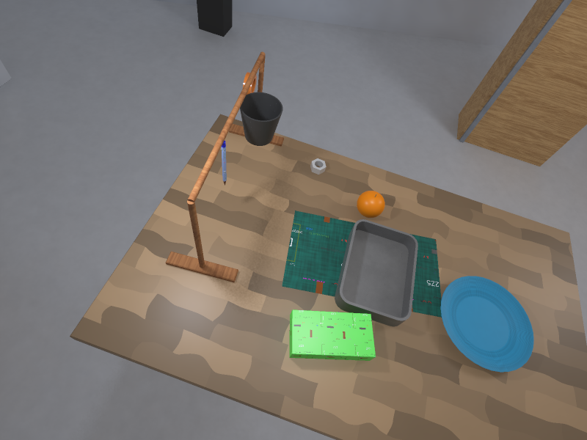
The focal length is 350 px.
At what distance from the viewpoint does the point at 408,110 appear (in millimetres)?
2698

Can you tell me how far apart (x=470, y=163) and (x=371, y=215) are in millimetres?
1923

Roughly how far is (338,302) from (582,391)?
57.3cm

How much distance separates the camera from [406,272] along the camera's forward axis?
866mm

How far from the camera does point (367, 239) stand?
35.66 inches

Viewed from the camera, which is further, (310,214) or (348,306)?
(310,214)

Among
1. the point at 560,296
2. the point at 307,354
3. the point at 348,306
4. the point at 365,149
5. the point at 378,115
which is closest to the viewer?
the point at 307,354

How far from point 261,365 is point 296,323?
108 mm

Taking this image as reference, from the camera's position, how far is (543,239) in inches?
39.16

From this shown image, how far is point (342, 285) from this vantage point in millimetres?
781

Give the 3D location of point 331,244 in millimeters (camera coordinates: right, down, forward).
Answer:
(95, 62, 886)

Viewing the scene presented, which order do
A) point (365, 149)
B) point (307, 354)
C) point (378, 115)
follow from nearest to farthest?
point (307, 354) < point (365, 149) < point (378, 115)

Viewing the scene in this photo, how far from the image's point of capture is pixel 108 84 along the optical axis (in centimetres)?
238.2

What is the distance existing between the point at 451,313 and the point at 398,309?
0.420 ft

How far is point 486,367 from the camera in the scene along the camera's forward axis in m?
0.75

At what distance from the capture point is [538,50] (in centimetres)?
198.6

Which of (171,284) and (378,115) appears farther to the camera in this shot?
(378,115)

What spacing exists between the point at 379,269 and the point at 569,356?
0.47 meters

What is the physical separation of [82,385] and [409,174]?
2.11m

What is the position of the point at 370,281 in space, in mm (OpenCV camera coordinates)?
(185, 149, 843)

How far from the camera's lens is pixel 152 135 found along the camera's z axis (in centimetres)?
220.1

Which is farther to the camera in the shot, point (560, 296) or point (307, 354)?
point (560, 296)

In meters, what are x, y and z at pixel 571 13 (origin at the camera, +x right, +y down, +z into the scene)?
(1.427, -1.062, 1.808)
